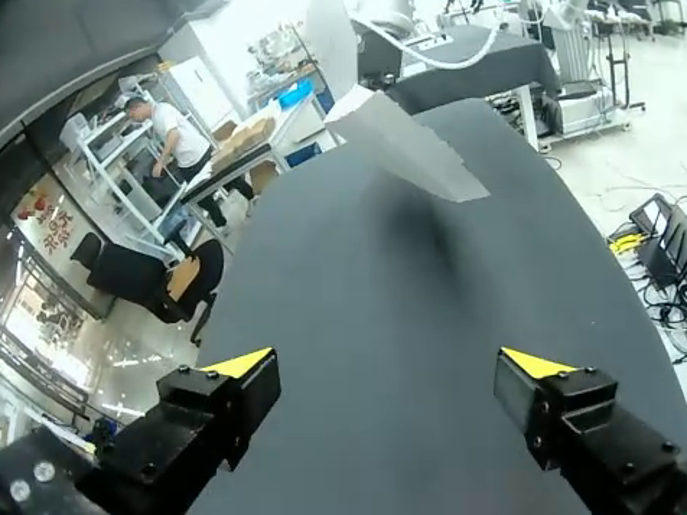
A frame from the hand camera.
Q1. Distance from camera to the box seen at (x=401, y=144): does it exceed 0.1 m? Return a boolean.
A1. true

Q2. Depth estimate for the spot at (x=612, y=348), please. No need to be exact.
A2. Around 0.20 m.

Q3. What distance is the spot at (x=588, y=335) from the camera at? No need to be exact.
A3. About 0.23 m from the camera.

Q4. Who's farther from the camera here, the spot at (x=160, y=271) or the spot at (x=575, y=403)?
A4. The spot at (x=160, y=271), by depth.

